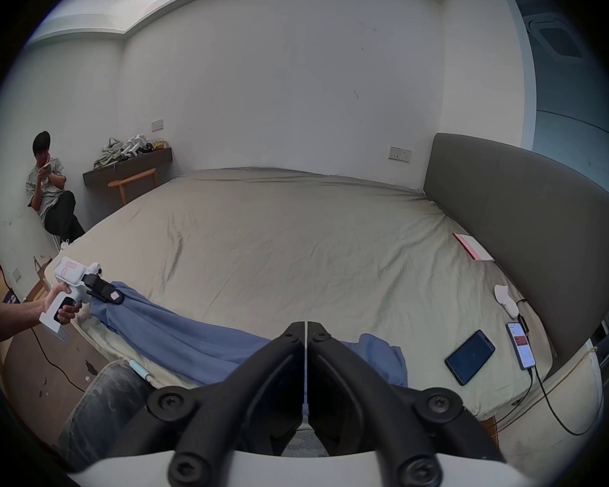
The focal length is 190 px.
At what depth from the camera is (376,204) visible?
953mm

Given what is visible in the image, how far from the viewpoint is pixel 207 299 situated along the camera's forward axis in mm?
390

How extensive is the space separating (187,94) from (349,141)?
1.44 metres

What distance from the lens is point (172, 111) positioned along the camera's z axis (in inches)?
47.17

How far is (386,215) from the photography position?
841 mm

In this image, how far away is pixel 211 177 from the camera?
1248 millimetres

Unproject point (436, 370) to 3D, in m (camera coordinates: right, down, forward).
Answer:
(0.257, 0.249, 0.264)

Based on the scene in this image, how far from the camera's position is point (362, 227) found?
721 mm

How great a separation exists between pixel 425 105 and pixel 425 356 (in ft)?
5.16

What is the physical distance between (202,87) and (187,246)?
1.47 metres

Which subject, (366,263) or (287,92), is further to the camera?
(287,92)

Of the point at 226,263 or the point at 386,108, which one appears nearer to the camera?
the point at 226,263

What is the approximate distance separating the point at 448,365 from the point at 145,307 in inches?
25.16

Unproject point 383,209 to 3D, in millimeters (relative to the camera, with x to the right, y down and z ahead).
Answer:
(392, -167, 895)

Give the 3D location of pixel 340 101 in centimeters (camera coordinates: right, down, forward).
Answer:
(24.9, -99.9, 111.2)

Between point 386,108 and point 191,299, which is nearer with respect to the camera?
point 191,299

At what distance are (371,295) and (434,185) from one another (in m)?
1.15

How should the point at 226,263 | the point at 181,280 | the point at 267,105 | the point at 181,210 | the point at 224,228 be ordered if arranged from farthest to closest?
the point at 267,105 > the point at 181,210 > the point at 224,228 > the point at 226,263 > the point at 181,280

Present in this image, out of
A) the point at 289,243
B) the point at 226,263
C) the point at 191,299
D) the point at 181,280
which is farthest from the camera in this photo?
the point at 289,243

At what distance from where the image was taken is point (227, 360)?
0.839 ft

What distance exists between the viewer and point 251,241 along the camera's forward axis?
594 millimetres

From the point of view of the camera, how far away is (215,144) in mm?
1368

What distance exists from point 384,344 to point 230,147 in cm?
162.1
